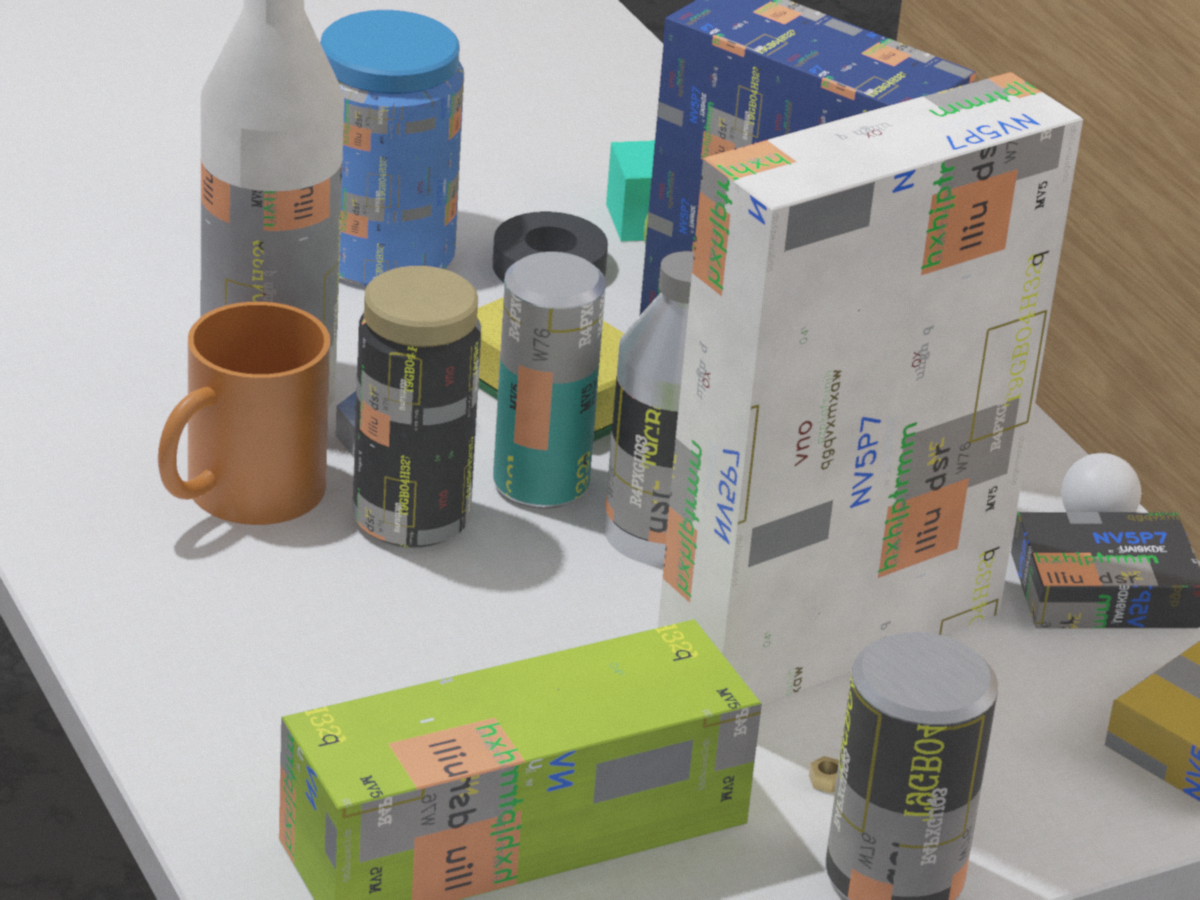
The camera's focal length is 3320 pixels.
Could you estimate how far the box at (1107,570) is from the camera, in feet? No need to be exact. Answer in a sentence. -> The camera is 6 ft from the box at (1107,570).
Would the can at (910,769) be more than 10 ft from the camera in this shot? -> Nope
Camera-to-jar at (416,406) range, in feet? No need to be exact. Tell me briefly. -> About 6 ft.
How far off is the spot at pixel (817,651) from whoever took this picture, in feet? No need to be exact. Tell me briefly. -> Roughly 5 ft.
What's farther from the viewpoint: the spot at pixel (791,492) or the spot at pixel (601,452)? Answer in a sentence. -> The spot at pixel (601,452) is more distant.
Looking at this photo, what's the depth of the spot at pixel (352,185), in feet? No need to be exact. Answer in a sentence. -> I'd say 6 ft.
